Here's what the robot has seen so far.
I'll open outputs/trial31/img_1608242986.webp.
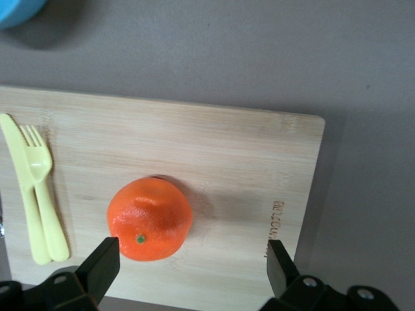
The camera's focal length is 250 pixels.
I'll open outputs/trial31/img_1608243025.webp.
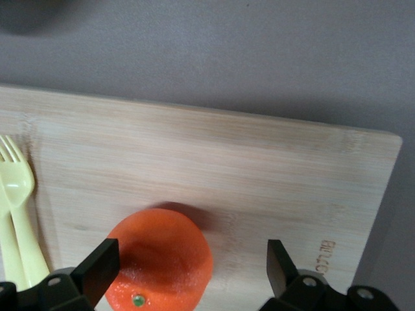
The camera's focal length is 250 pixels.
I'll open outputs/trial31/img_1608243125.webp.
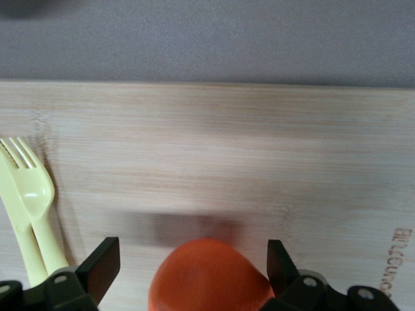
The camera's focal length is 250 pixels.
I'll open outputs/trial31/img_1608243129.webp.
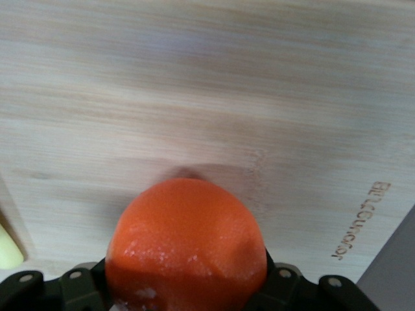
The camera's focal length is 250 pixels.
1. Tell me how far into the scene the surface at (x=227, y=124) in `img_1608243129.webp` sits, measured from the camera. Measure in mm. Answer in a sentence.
The scene depth at the surface at (x=227, y=124) in `img_1608243129.webp` is 126 mm.
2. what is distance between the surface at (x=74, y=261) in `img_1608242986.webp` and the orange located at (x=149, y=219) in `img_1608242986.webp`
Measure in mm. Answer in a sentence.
The distance from the surface at (x=74, y=261) in `img_1608242986.webp` to the orange located at (x=149, y=219) in `img_1608242986.webp` is 158 mm.
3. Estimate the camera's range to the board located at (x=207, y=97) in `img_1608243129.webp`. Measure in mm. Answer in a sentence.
The distance from the camera to the board located at (x=207, y=97) in `img_1608243129.webp` comes out to 119 mm.
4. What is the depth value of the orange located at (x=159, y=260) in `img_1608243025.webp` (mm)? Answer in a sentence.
In camera coordinates, the orange located at (x=159, y=260) in `img_1608243025.webp` has a depth of 146 mm.
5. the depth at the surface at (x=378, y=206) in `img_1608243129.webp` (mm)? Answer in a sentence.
The camera is separated from the surface at (x=378, y=206) in `img_1608243129.webp` by 153 mm.
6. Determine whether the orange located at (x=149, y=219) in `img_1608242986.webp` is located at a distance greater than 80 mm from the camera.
Yes
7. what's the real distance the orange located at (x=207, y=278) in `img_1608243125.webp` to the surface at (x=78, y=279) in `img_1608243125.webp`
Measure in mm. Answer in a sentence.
A straight line from the orange located at (x=207, y=278) in `img_1608243125.webp` to the surface at (x=78, y=279) in `img_1608243125.webp` would be 60 mm long.
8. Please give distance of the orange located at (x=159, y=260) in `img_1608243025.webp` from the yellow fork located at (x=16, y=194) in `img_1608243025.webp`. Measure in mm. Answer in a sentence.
The orange located at (x=159, y=260) in `img_1608243025.webp` and the yellow fork located at (x=16, y=194) in `img_1608243025.webp` are 133 mm apart.
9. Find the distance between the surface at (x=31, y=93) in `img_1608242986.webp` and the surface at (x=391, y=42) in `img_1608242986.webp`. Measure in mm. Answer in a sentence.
The direct distance between the surface at (x=31, y=93) in `img_1608242986.webp` and the surface at (x=391, y=42) in `img_1608242986.webp` works out to 325 mm.
